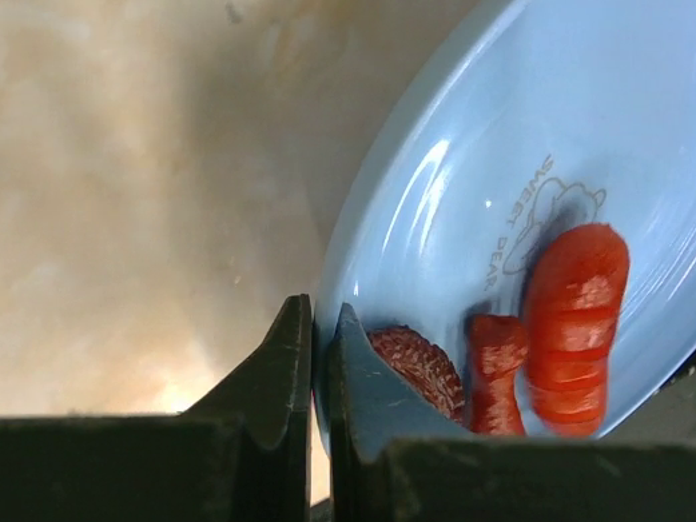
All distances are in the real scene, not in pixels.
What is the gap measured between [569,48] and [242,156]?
0.287 feet

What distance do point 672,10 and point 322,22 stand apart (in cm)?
9.2

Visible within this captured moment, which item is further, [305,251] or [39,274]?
[305,251]

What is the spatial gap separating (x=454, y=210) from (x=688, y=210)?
10.9cm

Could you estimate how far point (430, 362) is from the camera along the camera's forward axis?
6.48 inches

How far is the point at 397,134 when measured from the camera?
110mm

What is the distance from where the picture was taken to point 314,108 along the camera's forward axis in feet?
0.52

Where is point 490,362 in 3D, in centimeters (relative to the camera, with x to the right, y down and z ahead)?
(4.4, 3.2, 18.3)

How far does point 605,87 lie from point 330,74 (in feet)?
0.25

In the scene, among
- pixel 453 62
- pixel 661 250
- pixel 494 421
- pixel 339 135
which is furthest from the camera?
pixel 661 250

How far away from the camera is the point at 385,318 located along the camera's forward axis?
0.520 ft

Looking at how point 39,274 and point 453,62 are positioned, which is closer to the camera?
point 453,62

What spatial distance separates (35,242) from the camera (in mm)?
139

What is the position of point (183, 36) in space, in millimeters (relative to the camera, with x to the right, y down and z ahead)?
(-40, -54, 135)

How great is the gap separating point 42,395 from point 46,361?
0.45 inches

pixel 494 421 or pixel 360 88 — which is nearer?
pixel 360 88

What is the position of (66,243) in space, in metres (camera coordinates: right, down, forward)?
(-0.072, -0.004, 0.142)

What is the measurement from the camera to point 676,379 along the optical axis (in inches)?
11.92

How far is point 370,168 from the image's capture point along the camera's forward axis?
112mm

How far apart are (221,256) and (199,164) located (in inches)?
1.10

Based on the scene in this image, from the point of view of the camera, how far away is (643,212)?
8.04 inches

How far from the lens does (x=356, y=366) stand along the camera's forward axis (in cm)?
10.0

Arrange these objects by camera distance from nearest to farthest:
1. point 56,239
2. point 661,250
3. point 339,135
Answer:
point 56,239 → point 339,135 → point 661,250
